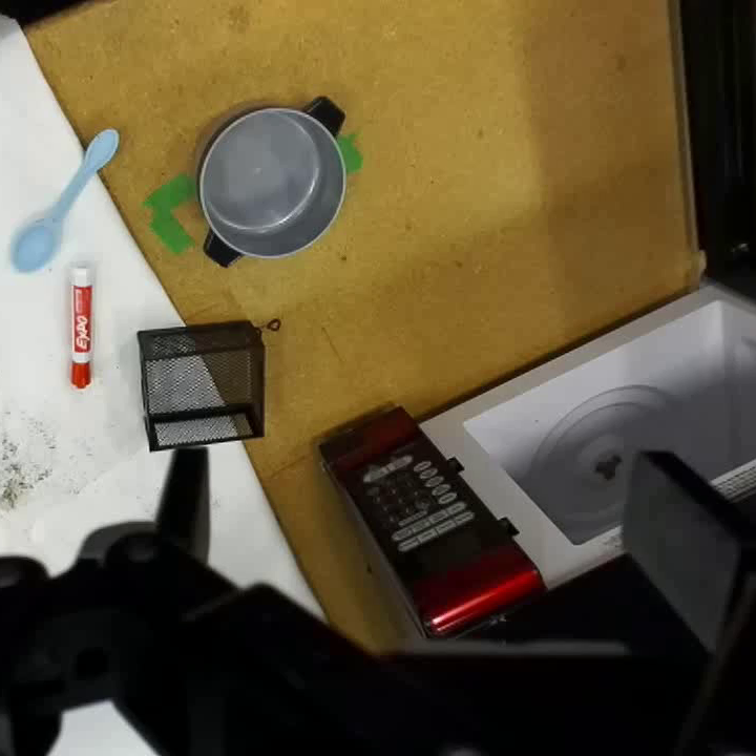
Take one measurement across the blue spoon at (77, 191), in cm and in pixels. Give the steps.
Physical size ≈ 14.2 cm
Endpoints: (15, 269), (119, 141)
Size in the image = √((119 - 15)² + (269 - 141)²) = 165 px
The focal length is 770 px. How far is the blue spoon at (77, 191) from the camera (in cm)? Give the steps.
Distance = focal length × physical size / size in the image = 770 × 14.2 / 165 = 66.3 cm
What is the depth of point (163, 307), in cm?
72.3
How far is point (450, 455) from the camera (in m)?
0.78
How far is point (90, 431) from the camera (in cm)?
75.9
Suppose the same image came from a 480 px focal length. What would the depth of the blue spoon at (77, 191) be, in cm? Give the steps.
Distance = focal length × physical size / size in the image = 480 × 14.2 / 165 = 41.3 cm
